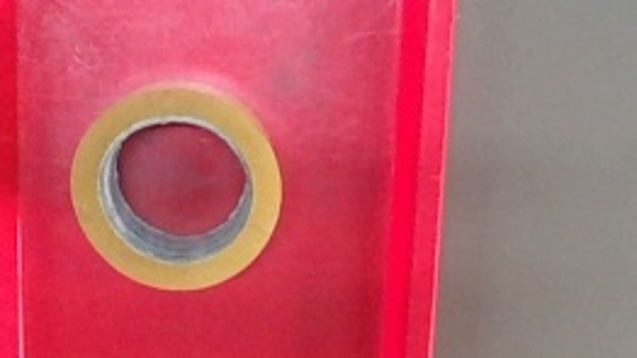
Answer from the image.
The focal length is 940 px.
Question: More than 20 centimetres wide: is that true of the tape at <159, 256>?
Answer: No

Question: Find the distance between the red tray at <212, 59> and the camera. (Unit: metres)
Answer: 0.540 metres

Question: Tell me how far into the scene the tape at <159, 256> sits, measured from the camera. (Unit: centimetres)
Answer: 51.8 centimetres

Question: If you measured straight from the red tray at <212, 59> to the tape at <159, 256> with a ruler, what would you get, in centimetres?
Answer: 11.6 centimetres

